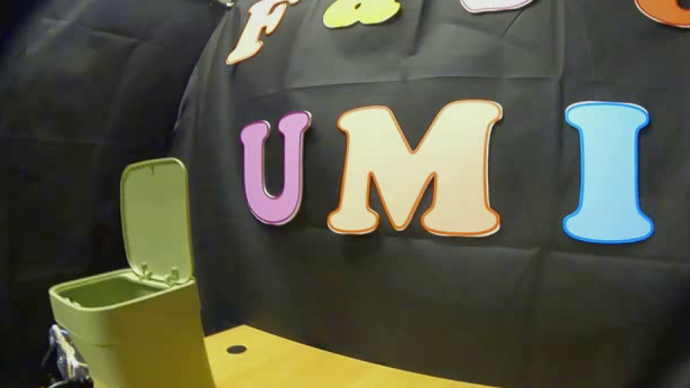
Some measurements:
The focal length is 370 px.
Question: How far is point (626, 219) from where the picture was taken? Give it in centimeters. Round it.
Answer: 49cm or so.

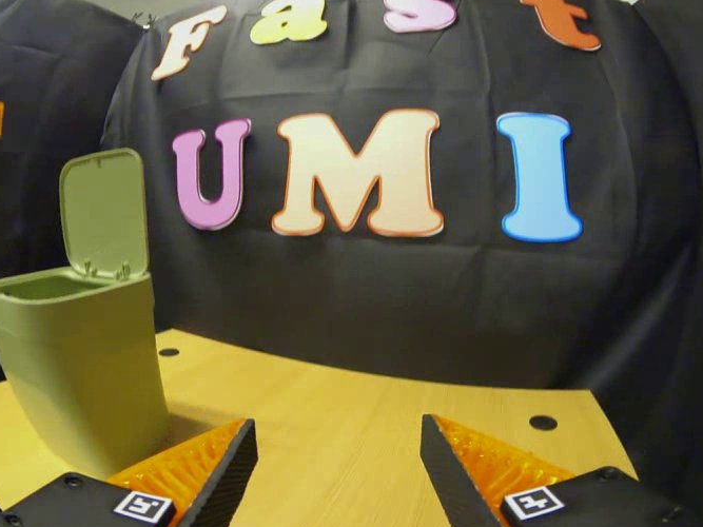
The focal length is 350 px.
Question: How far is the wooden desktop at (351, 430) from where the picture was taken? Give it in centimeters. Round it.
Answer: 51cm or so.

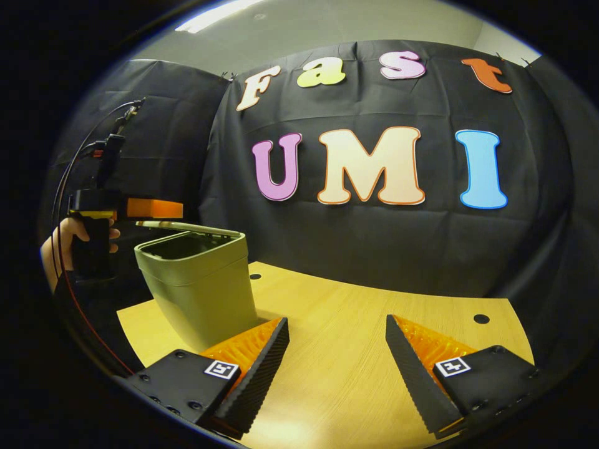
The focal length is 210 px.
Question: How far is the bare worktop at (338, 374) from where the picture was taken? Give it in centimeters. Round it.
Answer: 30cm or so.

